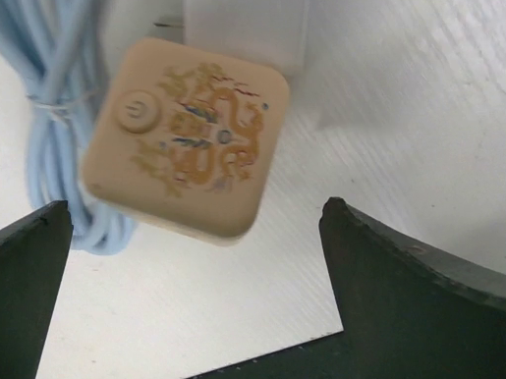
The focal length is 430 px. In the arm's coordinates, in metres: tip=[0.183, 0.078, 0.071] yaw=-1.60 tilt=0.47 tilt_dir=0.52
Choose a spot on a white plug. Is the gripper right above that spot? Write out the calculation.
White plug: at (249, 2)
Spot straight below the gripper: (195, 200)
Gap right in the image ≈ 0.009 m
Gap up in the image ≈ 0.059 m
Image right, in the arm's axes = (cos(yaw), sin(yaw)) = (cos(-1.60), sin(-1.60)) = (-0.029, -1.000)
Image up, in the arm's axes = (-sin(yaw), cos(yaw)) = (1.000, -0.029)
Move = gap right · image right + gap up · image up = 0.009 · (-0.029, -1.000) + 0.059 · (1.000, -0.029) = (0.059, -0.011) m
New position = tip + move = (0.183, 0.078) + (0.059, -0.011) = (0.242, 0.067) m
Distance to move = √(0.059² + (-0.011)²) = 0.060 m
Lined up (within 0.02 m)? 0.060 ≥ 0.02, so no
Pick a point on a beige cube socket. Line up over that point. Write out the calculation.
Beige cube socket: at (185, 135)
Spot straight below the gripper: (195, 200)
Gap right in the image ≈ -0.004 m
Gap up in the image ≈ 0.024 m
Image right, in the arm's axes = (cos(yaw), sin(yaw)) = (cos(-1.60), sin(-1.60)) = (-0.029, -1.000)
Image up, in the arm's axes = (-sin(yaw), cos(yaw)) = (1.000, -0.029)
Move = gap right · image right + gap up · image up = -0.004 · (-0.029, -1.000) + 0.024 · (1.000, -0.029) = (0.024, 0.003) m
New position = tip + move = (0.183, 0.078) + (0.024, 0.003) = (0.207, 0.081) m
Distance to move = √(0.024² + 0.003²) = 0.024 m
Lined up already (within 0.02 m)? 0.024 ≥ 0.02, so no
